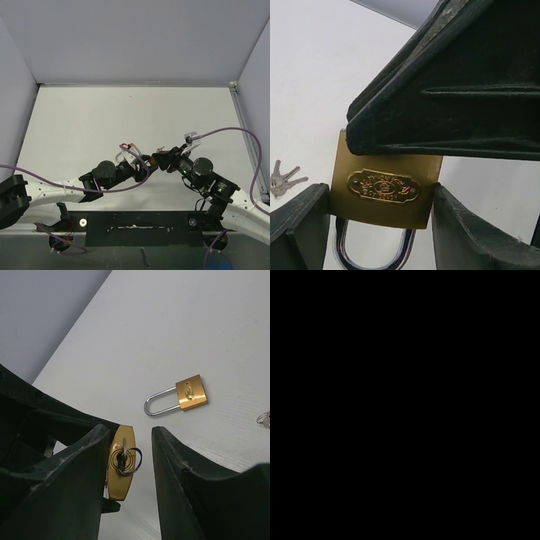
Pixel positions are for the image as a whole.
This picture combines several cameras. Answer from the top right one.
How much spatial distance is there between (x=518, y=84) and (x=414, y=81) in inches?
1.47

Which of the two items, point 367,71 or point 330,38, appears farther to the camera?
point 330,38

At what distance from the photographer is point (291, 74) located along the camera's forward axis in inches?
18.79

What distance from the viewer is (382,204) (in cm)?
13.4

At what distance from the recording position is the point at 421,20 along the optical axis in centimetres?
68.4

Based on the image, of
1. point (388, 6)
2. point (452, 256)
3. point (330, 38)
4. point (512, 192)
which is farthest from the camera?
point (388, 6)

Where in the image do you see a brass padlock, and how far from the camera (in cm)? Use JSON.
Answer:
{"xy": [381, 191], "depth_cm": 13.3}

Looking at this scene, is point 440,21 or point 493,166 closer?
point 440,21

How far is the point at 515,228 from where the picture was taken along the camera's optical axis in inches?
14.40

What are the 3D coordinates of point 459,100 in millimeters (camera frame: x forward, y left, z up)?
(114, -20, 13)

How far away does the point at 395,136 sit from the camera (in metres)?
0.119

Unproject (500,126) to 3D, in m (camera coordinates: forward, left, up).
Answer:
(0.118, -0.036, 0.003)

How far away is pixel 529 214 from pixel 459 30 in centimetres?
33.6

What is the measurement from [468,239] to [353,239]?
0.859ft

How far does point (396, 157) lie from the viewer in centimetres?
13.3

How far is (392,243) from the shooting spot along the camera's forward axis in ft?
1.060

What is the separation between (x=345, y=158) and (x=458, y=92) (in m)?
0.056

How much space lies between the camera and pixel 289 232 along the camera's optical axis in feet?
0.285
